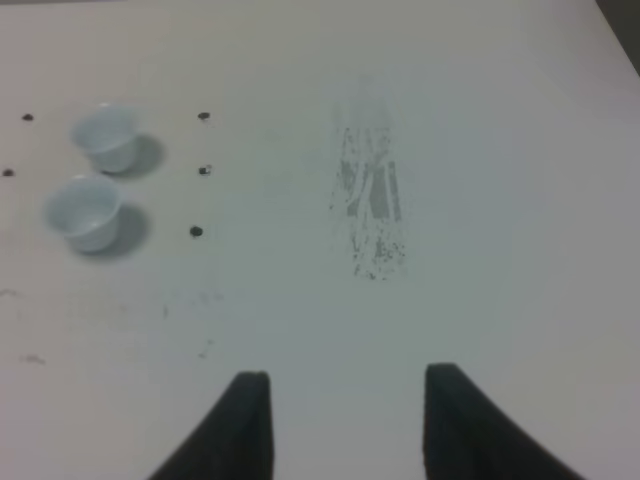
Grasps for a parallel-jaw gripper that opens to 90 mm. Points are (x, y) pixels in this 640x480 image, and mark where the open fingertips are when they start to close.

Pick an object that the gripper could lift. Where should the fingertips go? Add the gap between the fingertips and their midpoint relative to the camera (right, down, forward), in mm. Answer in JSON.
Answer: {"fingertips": [[66, 165], [156, 138]], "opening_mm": 75, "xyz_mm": [-172, -77, 507]}

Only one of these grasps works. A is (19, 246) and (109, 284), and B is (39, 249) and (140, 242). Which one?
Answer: B

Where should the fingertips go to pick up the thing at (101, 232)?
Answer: [[40, 249], [142, 208]]

